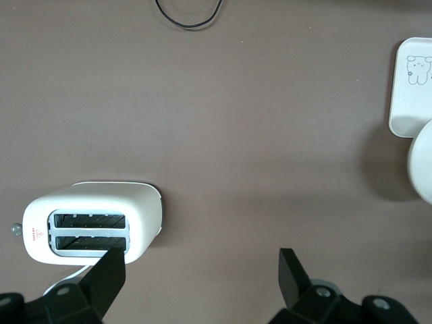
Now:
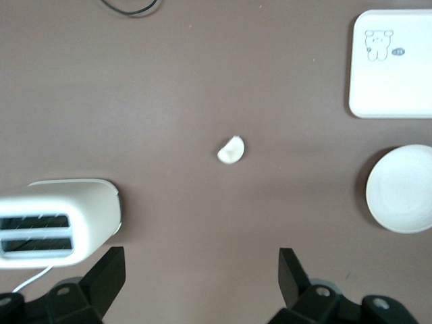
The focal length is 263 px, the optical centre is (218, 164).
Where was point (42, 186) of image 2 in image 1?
[90, 186]
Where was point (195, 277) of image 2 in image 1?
[229, 284]
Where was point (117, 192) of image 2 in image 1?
[160, 196]
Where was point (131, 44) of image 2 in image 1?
[185, 55]
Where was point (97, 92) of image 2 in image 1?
[148, 98]
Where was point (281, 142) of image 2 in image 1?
[322, 156]
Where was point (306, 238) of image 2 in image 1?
[340, 251]
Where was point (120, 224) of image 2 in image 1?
[160, 228]
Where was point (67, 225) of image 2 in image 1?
[121, 225]
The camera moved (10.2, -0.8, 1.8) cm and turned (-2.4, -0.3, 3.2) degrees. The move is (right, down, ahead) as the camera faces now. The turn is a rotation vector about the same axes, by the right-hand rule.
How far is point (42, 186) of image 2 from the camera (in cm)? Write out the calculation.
Match in image 1: (90, 186)
Lens distortion: small
With the camera's turn undone = (90, 186) rotated by (2.4, 0.3, -3.2) degrees = (93, 182)
Disparity in x = 93 - 42 = 51 px
Pixels from centre = 93 - 218 = -125 px
Depth = (focal length * move right - pixels from centre * move ahead) / disparity = (263 * 10.2 - (-125) * 1.8) / 51 = (2682.6 - (-225)) / 51 = 2907.6 / 51 = 57.0 cm
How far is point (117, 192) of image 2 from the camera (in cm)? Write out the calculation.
Match in image 1: (160, 196)
Lens distortion: small
With the camera's turn undone = (160, 196) rotated by (2.4, 0.3, -3.2) degrees = (163, 188)
Disparity in x = 163 - 117 = 46 px
Pixels from centre = 163 - 218 = -55 px
Depth = (focal length * move right - pixels from centre * move ahead) / disparity = (263 * 10.2 - (-55) * 1.8) / 46 = (2682.6 - (-99)) / 46 = 2781.6 / 46 = 60.5 cm
